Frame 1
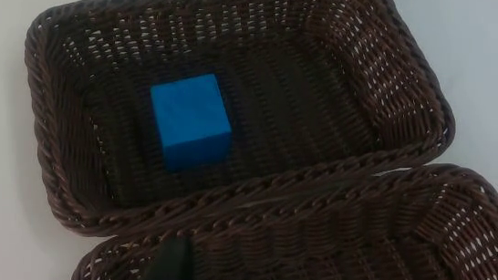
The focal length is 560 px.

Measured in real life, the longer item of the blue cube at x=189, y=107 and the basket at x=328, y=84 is the basket.
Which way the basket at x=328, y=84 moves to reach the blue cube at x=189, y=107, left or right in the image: left.
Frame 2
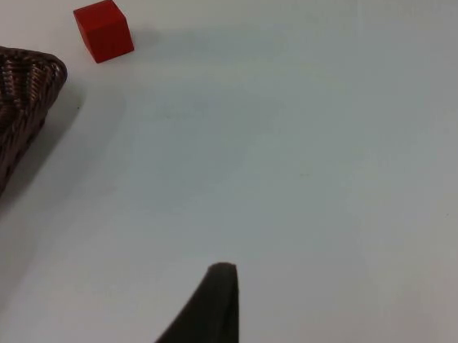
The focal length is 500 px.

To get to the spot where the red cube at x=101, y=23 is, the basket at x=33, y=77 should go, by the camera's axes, 5.2 cm right, 7.3 cm up and 6.0 cm forward.
